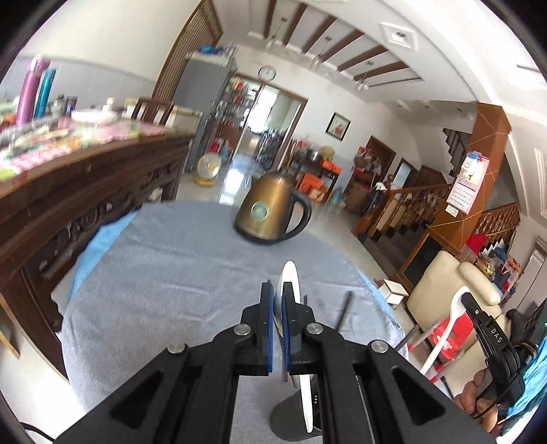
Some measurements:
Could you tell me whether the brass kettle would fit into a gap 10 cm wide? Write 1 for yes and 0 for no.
0
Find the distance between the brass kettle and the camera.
60.4 cm.
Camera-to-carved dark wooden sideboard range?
38.4 cm.
